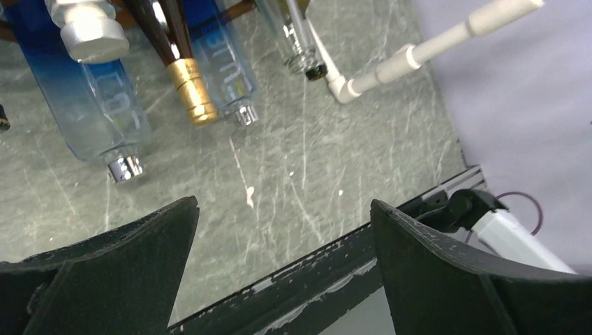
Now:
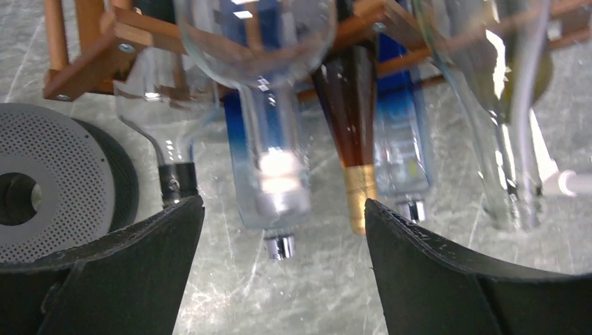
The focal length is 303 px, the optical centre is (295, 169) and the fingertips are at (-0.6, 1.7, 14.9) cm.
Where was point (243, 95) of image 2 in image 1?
out of view
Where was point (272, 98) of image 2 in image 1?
out of view
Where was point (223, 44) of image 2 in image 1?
out of view
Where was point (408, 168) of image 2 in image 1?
[235, 89]
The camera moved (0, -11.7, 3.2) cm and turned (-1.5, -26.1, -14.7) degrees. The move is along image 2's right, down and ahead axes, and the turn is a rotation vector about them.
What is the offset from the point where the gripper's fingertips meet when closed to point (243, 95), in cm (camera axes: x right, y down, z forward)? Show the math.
Match in image 1: out of view, so can't triangulate
Depth by eye ≈ 17.1 cm
Right of the camera = (x - centre x) · depth / focal length = (243 - 295) · 17.1 / 303 = -2.9 cm
Down from the camera = (y - centre y) · depth / focal length = (95 - 169) · 17.1 / 303 = -4.2 cm
From the fingertips = (right, down, depth) - fingertips = (-2.9, -4.2, 17.1) - (-0.6, 1.7, 14.9) = (-2.3, -5.9, 2.2) cm
Would the fingertips close on that exact spot? no
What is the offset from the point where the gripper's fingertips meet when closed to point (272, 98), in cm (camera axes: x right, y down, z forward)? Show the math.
Match in image 1: out of view, so can't triangulate
Depth by eye ≈ 16.8 cm
Right of the camera = (x - centre x) · depth / focal length = (272 - 295) · 16.8 / 303 = -1.3 cm
Down from the camera = (y - centre y) · depth / focal length = (98 - 169) · 16.8 / 303 = -3.9 cm
From the fingertips = (right, down, depth) - fingertips = (-1.3, -3.9, 16.8) - (-0.6, 1.7, 14.9) = (-0.7, -5.6, 1.9) cm
Would the fingertips close on that exact spot? no
